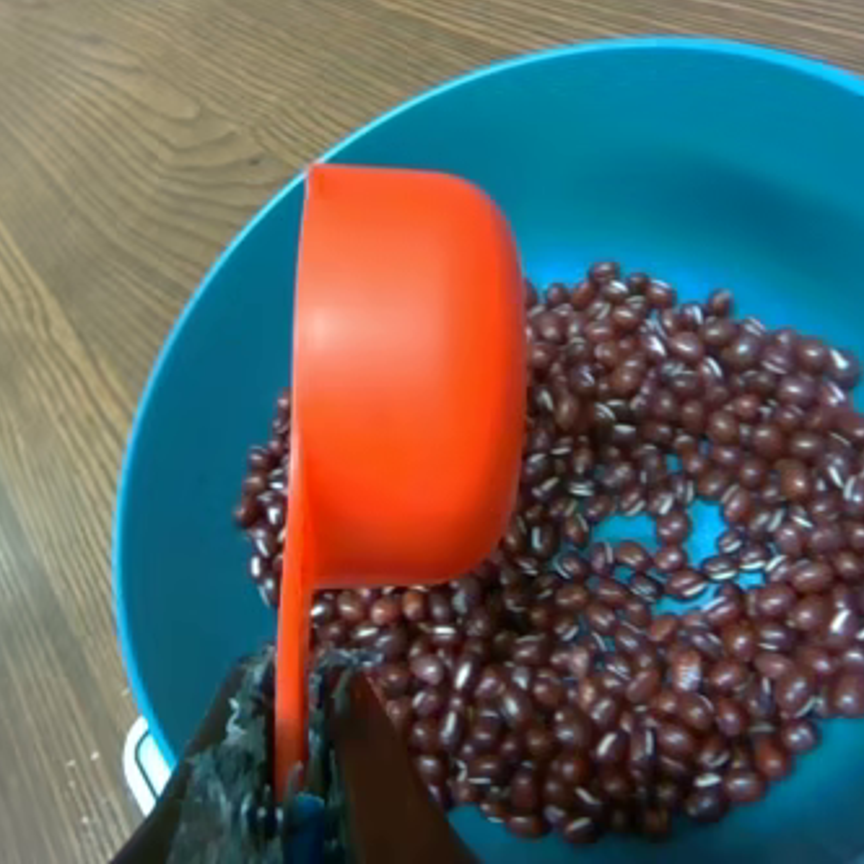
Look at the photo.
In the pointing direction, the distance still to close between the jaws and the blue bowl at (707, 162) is 11 centimeters.
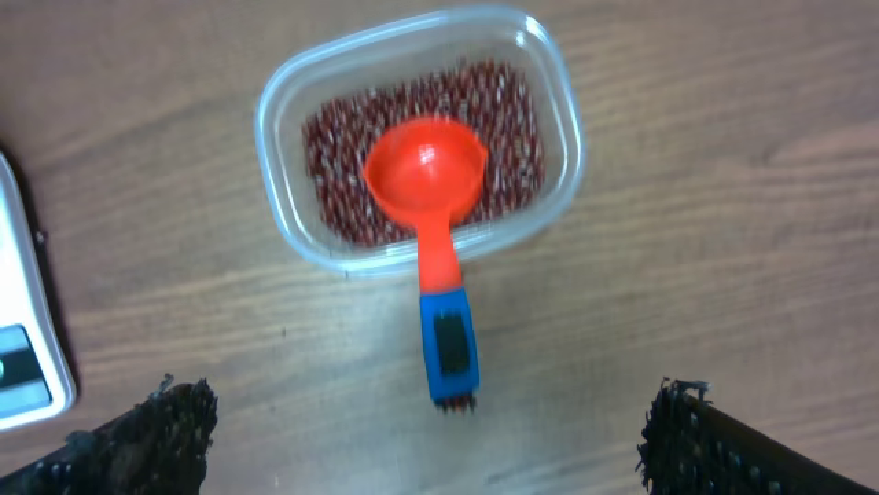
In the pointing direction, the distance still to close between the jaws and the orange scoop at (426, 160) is 19 centimeters.
